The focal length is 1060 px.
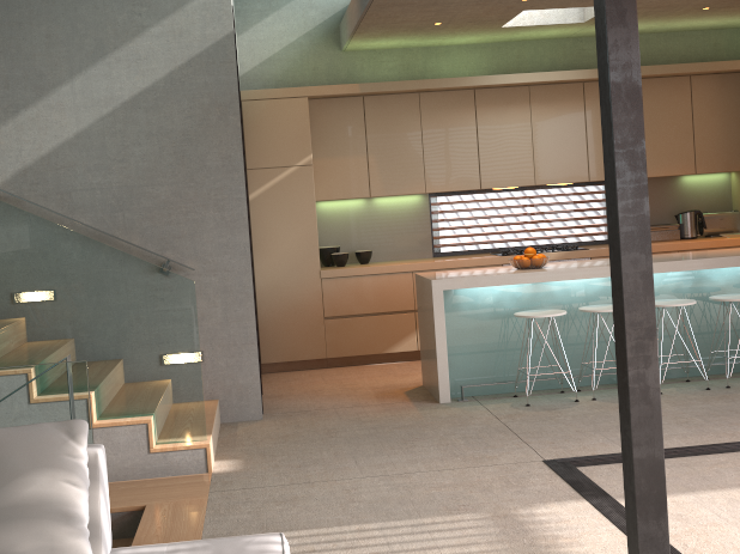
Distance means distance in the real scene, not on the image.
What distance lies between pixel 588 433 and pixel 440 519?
181 centimetres

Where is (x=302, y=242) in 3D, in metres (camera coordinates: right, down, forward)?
(-0.61, -0.32, 9.58)

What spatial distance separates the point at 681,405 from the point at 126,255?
376cm

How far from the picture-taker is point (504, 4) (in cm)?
816

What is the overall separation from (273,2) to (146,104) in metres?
3.08

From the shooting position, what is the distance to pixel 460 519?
4.96 m

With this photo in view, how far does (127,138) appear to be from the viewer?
7.35m

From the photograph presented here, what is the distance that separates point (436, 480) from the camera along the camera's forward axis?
5.66m

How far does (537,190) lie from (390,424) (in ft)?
13.7

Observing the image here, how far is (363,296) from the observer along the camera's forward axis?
9.66 meters

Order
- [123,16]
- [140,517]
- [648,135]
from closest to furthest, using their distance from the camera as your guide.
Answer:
[140,517], [123,16], [648,135]

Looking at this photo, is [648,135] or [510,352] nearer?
[510,352]

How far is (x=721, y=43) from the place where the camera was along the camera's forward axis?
10.5 m

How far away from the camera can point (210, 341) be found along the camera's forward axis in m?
7.51

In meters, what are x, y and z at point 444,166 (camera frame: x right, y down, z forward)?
(0.70, -1.03, 9.90)

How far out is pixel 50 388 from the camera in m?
4.02

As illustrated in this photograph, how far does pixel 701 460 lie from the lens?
5.79m

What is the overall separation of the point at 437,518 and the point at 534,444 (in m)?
1.46

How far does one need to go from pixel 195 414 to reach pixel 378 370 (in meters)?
3.37

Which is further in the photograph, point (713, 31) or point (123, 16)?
point (713, 31)

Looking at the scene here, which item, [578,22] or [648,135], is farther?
[648,135]

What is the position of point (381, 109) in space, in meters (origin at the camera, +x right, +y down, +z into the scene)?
(0.11, -1.56, 9.80)

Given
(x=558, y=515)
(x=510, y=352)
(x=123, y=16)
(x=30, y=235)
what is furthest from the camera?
(x=510, y=352)
